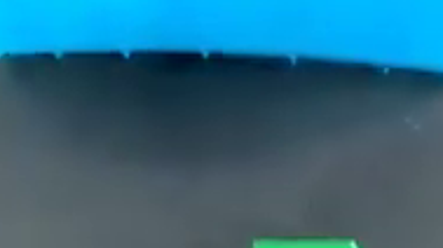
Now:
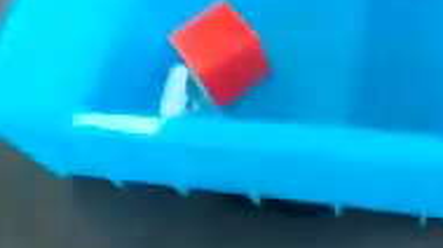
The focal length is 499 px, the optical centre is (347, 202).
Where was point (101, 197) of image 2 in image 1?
[47, 79]
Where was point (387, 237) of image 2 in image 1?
[347, 88]
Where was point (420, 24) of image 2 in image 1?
out of view
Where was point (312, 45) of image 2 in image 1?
out of view
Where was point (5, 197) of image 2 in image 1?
out of view
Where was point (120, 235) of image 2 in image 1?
[59, 108]
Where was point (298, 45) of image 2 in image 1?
out of view
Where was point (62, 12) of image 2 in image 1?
out of view
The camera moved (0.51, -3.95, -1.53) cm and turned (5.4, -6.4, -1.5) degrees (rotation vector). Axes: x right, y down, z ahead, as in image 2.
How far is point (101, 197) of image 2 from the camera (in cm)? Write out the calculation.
In image 1: (47, 79)
Lens distortion: too large to triangulate
Estimated depth ≈ 21.7 cm
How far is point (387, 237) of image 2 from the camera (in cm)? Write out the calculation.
In image 1: (347, 88)
Lens distortion: small
With the camera's turn undone = (347, 88) rotated by (-5.4, 6.4, 1.5) degrees = (405, 137)
Shift in y = 137 − 237 = -100 px
Pixels from centre = 137 − 202 = -65 px
Depth = (focal length × move down − pixels from centre × move ahead) / shift = (499 × (-3.95) − (-65) × (-1.53)) / (-100) = (-1971.05 − 99.45) / (-100) = -2070.5 / (-100) = 20.7 cm
